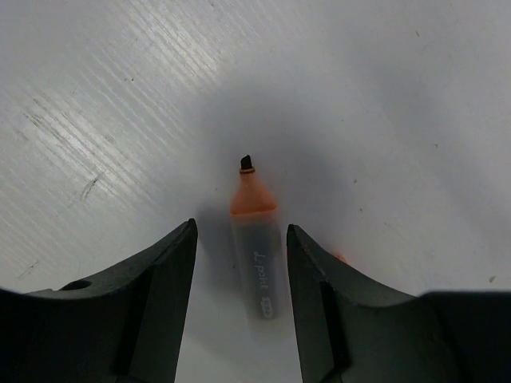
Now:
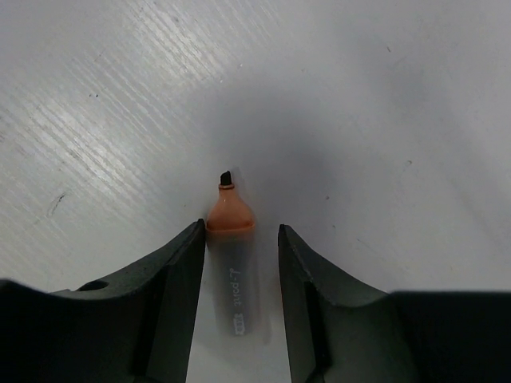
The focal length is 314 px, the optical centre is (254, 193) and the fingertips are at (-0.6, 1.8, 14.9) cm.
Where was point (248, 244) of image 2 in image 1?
[271, 227]
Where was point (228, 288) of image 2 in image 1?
[253, 271]
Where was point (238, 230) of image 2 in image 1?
[260, 213]
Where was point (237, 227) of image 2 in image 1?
[260, 211]
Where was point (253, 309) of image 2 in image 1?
[281, 292]
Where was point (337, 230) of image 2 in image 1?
[364, 213]
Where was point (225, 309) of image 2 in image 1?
[251, 293]
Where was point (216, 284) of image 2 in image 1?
[241, 266]
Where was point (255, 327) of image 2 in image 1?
[283, 311]
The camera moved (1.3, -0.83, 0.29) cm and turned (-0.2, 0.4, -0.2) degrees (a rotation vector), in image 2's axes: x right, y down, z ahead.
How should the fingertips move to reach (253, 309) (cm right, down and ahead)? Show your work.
Same point in image 1: (281, 292)
Lens distortion: small
Without the rotation = (281, 292) rotated by (0.2, -0.4, 0.2) degrees = (278, 291)
Parallax in x = 278 − 253 = 25 px
Pixels from centre = 278 − 254 = 24 px
Depth = (focal length × move right − pixels from centre × move ahead) / parallax = (314 × 1.3 − 24 × 0.29) / 25 = (408.2 − 6.96) / 25 = 401.24 / 25 = 16.0 cm
Right of the camera = (x − centre x) × depth / focal length = (253 − 254) × 16.0 / 314 = -0.1 cm
Down from the camera = (y − centre y) × depth / focal length = (309 − 193) × 16.0 / 314 = 5.9 cm
From the fingertips = (right, down, depth) − fingertips = (-0.1, 5.9, 16.0) − (-0.6, 1.8, 14.9) = (0.5, 4.1, 1.1) cm
Would closing now pinch that exact spot? no
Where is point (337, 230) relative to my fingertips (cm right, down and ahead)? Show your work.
Same point in image 1: (364, 213)
Lens distortion: small
Without the rotation = (364, 213) rotated by (0.2, -0.4, 0.2) degrees = (361, 212)
Parallax in x = 361 − 337 = 24 px
Pixels from centre = 361 − 254 = 107 px
Depth = (focal length × move right − pixels from centre × move ahead) / parallax = (314 × 1.3 − 107 × 0.29) / 24 = (408.2 − 31.03) / 24 = 377.17 / 24 = 15.7 cm
Right of the camera = (x − centre x) × depth / focal length = (337 − 254) × 15.7 / 314 = 4.1 cm
Down from the camera = (y − centre y) × depth / focal length = (230 − 193) × 15.7 / 314 = 1.8 cm
From the fingertips = (right, down, depth) − fingertips = (4.1, 1.8, 15.7) − (-0.6, 1.8, 14.9) = (4.7, 0.0, 0.8) cm
Would closing now pinch that exact spot? maybe
